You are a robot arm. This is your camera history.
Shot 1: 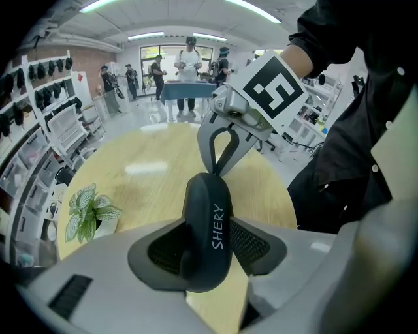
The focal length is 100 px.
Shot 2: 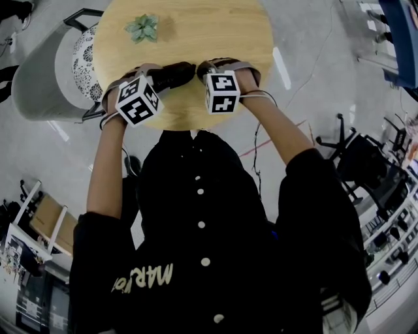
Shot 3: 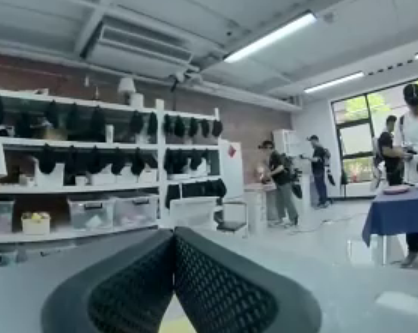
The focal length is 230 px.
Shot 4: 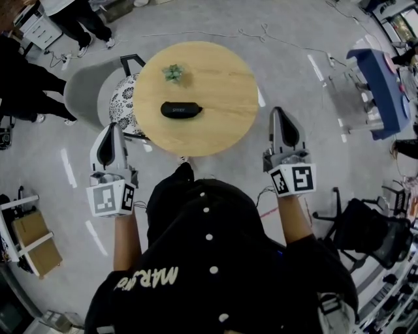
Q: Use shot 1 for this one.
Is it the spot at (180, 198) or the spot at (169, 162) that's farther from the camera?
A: spot at (169, 162)
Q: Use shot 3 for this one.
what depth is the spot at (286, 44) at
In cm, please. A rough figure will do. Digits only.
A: 323
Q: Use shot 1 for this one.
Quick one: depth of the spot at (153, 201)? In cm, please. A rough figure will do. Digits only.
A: 16
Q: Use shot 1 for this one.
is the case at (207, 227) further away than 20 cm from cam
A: No
